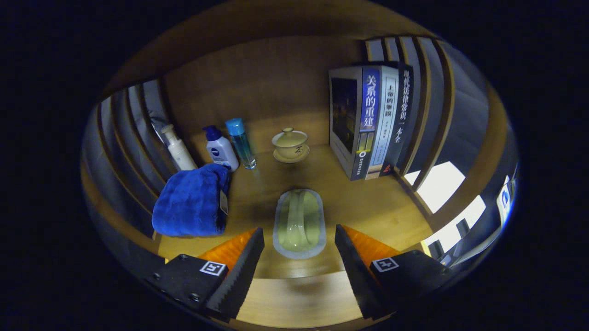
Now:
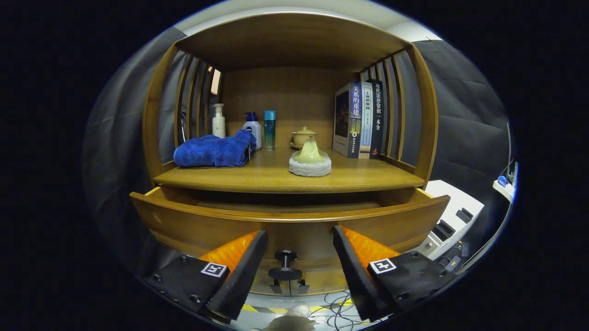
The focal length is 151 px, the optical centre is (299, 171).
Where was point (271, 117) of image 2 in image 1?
[239, 132]
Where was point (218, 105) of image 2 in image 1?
[167, 130]
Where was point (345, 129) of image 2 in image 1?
[348, 140]
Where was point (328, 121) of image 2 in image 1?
[322, 112]
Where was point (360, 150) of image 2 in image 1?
[369, 171]
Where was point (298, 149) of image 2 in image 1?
[285, 160]
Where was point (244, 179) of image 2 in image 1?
hidden
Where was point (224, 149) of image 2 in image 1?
[195, 227]
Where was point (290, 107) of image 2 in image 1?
[264, 101]
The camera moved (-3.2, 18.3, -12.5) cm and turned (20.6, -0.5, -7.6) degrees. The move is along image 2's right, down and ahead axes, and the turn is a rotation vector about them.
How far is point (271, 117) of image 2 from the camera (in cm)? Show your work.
Match in image 1: (239, 132)
Lens distortion: too large to triangulate
Depth: about 42.9 cm
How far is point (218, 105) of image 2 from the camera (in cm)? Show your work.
Match in image 1: (167, 130)
Lens distortion: too large to triangulate
Depth: about 39.3 cm
